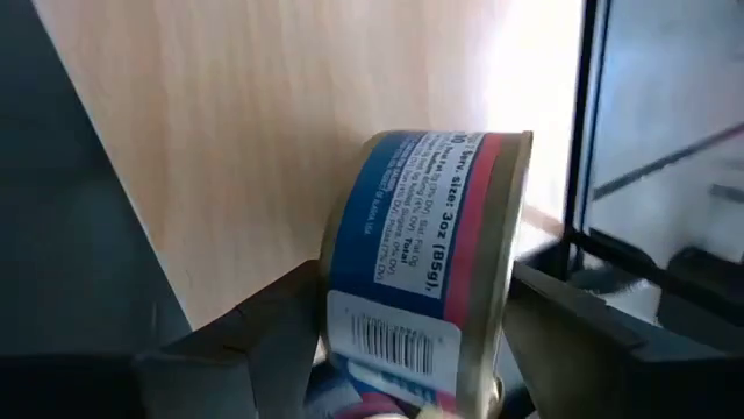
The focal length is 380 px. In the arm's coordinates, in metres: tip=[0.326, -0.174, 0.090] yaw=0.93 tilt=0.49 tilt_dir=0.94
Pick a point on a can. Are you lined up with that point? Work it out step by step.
Can: at (424, 279)
Where the gripper would land: (416, 274)
Error right in the image ≈ -0.012 m (measured in the arm's xy plane; from this camera angle, the point appears right of the landing spot)
Error up in the image ≈ 0.013 m
Image right, in the arm's axes = (cos(yaw), sin(yaw)) = (cos(0.93), sin(0.93)) = (0.598, 0.802)
Image up, in the arm's axes = (-sin(yaw), cos(yaw)) = (-0.802, 0.598)
Move = error right × image right + error up × image up = -0.012 × (0.598, 0.802) + 0.013 × (-0.802, 0.598) = (-0.018, -0.002) m
Target = tip + move = (0.326, -0.174) + (-0.018, -0.002) = (0.308, -0.176) m
Length of the move = √((-0.018)² + (-0.002)²) = 0.018 m
Lined up (within 0.02 m)? 0.018 < 0.02, so yes
